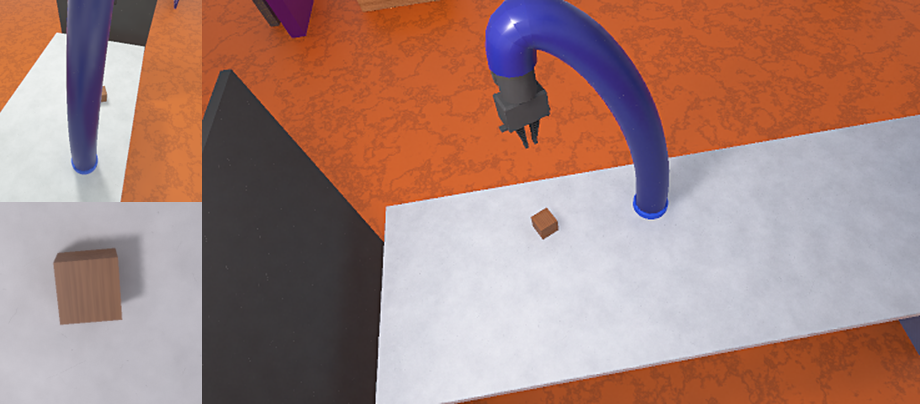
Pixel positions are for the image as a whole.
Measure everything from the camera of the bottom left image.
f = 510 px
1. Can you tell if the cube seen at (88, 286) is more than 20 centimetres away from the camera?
Yep.
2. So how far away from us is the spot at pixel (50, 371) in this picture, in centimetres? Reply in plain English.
The depth of the spot at pixel (50, 371) is 45.8 centimetres.
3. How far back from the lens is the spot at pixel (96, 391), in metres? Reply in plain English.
The depth of the spot at pixel (96, 391) is 0.464 metres.
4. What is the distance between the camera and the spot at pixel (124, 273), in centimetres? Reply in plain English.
Relative to the camera, the spot at pixel (124, 273) sits at a depth of 43.7 centimetres.
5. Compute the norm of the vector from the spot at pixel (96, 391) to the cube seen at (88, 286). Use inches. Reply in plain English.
Straight-line distance, the spot at pixel (96, 391) to the cube seen at (88, 286): 4.8 inches.
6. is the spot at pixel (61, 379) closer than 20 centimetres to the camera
Nope.
